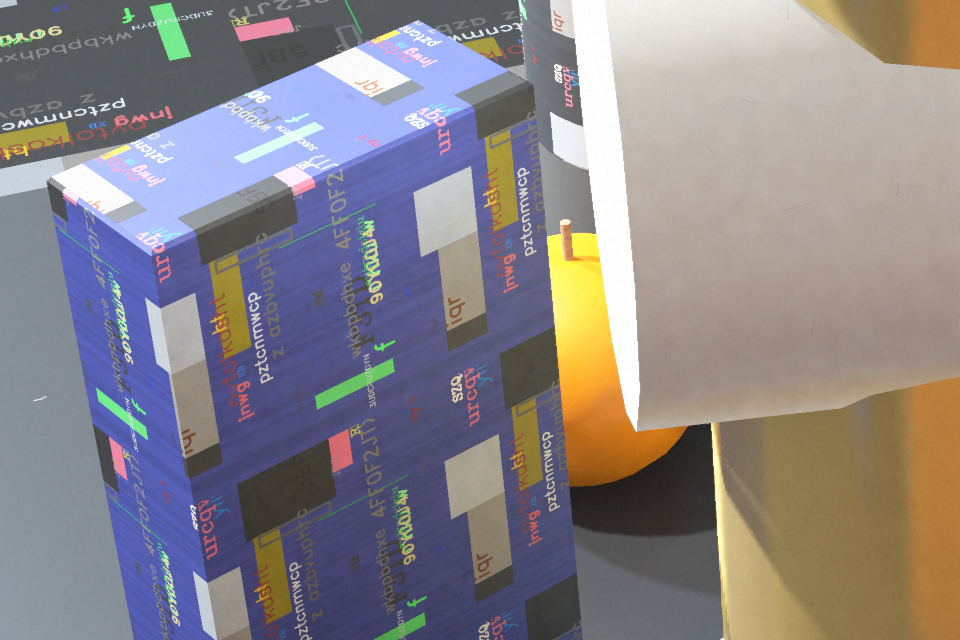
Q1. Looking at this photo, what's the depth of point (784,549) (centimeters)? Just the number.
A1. 54.1

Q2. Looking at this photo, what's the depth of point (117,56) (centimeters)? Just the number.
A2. 281.7

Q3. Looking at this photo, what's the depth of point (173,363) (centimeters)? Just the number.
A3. 55.9

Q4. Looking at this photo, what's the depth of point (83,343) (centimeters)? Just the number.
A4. 58.9

